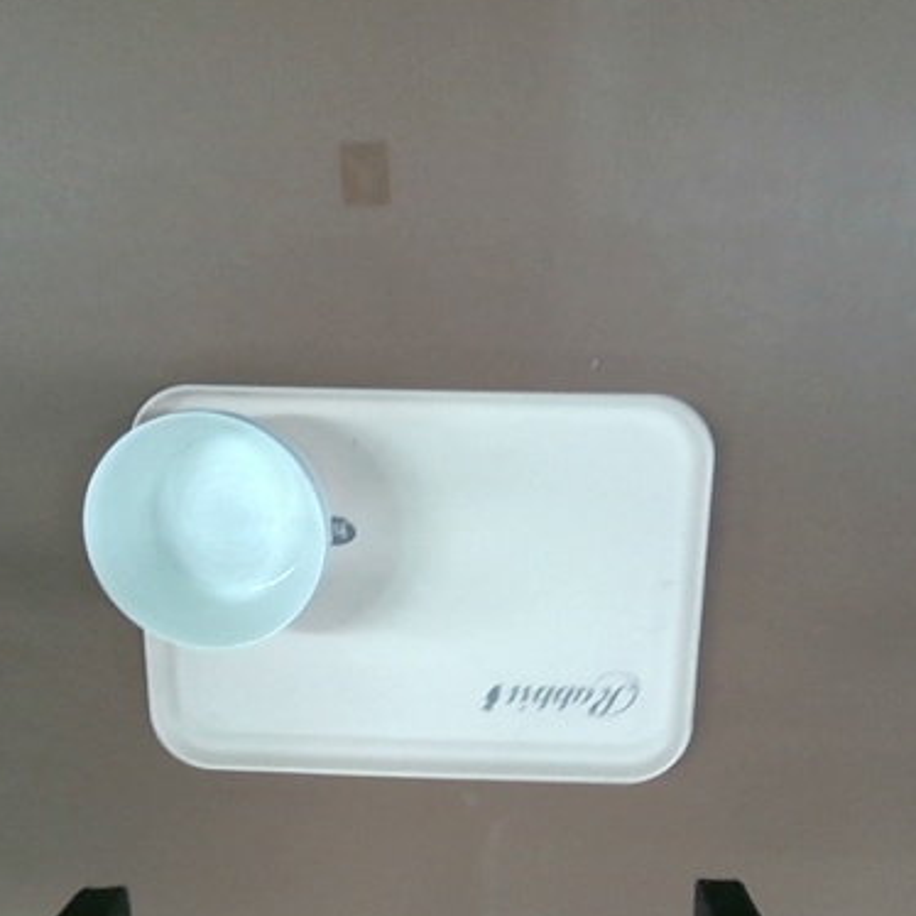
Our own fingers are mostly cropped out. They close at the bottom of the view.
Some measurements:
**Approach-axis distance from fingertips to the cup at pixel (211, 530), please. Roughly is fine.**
344 millimetres

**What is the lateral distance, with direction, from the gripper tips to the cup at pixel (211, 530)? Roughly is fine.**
Left by 131 millimetres

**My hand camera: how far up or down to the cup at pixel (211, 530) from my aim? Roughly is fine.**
Up by 39 millimetres

